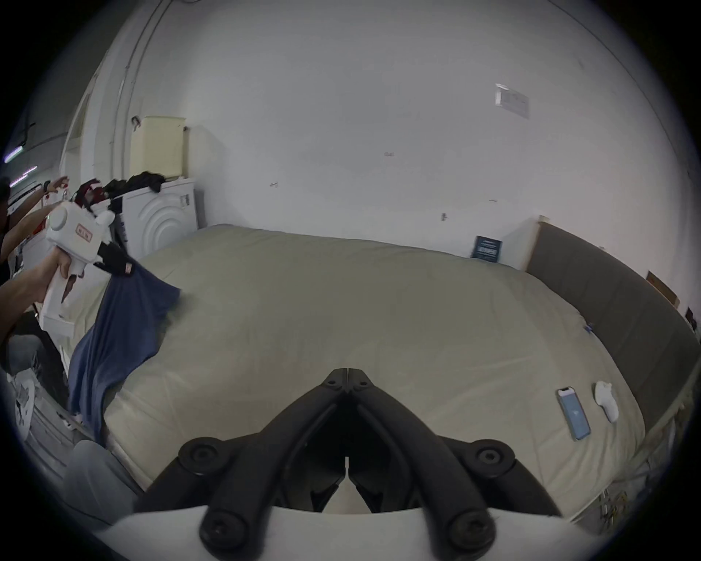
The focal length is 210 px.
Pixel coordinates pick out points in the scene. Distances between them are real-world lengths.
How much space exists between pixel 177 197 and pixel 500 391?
1.649 meters

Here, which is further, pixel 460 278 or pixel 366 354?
pixel 460 278

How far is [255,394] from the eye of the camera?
28.1 centimetres

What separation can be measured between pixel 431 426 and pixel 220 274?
0.699 meters

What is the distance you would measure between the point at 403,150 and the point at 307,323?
0.932 meters

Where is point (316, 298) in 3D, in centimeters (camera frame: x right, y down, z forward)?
(-9.0, 4.7, 53.5)

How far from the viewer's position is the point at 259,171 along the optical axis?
1.045 metres

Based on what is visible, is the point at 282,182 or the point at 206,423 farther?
the point at 282,182

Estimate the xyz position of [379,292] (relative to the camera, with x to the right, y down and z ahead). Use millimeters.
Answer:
(81, 33, 587)

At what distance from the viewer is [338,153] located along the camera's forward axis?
3.089 ft

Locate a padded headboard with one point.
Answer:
(606, 300)

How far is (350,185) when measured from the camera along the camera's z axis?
1.008 m

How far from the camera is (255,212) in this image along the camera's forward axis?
1.164 meters

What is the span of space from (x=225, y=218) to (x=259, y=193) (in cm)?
34.0

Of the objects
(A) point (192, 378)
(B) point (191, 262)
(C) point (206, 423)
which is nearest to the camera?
(C) point (206, 423)

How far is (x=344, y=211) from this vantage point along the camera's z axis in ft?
3.530

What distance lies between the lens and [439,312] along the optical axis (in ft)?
1.698

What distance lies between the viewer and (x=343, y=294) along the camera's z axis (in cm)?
56.8
